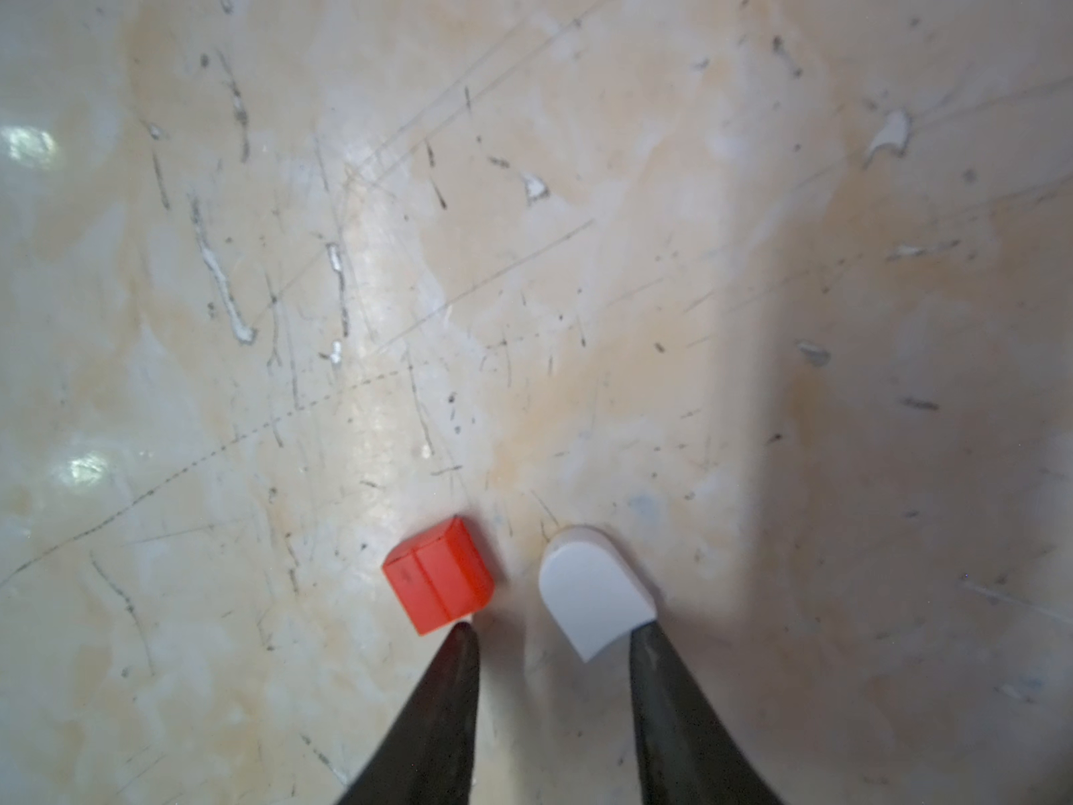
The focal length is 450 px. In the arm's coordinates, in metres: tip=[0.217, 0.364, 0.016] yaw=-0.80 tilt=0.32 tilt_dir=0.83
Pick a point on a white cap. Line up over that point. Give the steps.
White cap: pixel (593, 587)
Spot straight below the gripper: (556, 637)
Offset right in the image ~ 0.007 m
Offset up in the image ~ 0.013 m
Image right, in the arm's axes = (cos(yaw), sin(yaw)) = (cos(-0.80), sin(-0.80)) = (0.697, -0.717)
Image up, in the arm's axes = (-sin(yaw), cos(yaw)) = (0.717, 0.697)
Move = offset right * image right + offset up * image up = 0.007 * (0.697, -0.717) + 0.013 * (0.717, 0.697) = (0.014, 0.004) m
New position = tip + move = (0.217, 0.364) + (0.014, 0.004) = (0.231, 0.368) m
Distance to move = sqrt(0.014**2 + 0.004**2) = 0.015 m
Lined up already (within 0.02 m)? 0.015 < 0.02, so yes
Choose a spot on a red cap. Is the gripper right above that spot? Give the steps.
Red cap: pixel (437, 575)
Spot straight below the gripper: (556, 637)
Offset right in the image ~ -0.024 m
Offset up in the image ~ 0.017 m
Image right, in the arm's axes = (cos(yaw), sin(yaw)) = (cos(-0.80), sin(-0.80)) = (0.697, -0.717)
Image up, in the arm's axes = (-sin(yaw), cos(yaw)) = (0.717, 0.697)
Move = offset right * image right + offset up * image up = -0.024 * (0.697, -0.717) + 0.017 * (0.717, 0.697) = (-0.005, 0.029) m
New position = tip + move = (0.217, 0.364) + (-0.005, 0.029) = (0.212, 0.393) m
Distance to move = sqrt((-0.005)**2 + 0.029**2) = 0.029 m
Lined up (within 0.02 m)? 0.029 >= 0.02, so no
